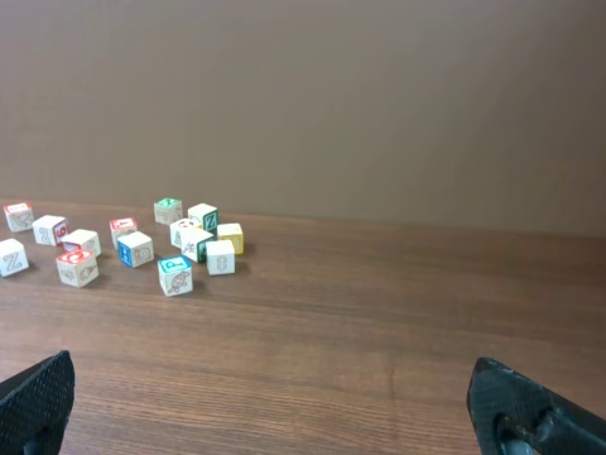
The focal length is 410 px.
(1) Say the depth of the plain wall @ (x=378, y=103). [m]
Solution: 0.569
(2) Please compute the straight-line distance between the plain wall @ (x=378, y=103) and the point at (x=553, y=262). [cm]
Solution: 31.1
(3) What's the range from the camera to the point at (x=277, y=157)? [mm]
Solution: 608
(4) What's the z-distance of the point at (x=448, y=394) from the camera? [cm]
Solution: 33.6
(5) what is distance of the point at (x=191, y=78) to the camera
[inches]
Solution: 22.1
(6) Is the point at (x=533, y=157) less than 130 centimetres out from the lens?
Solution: yes
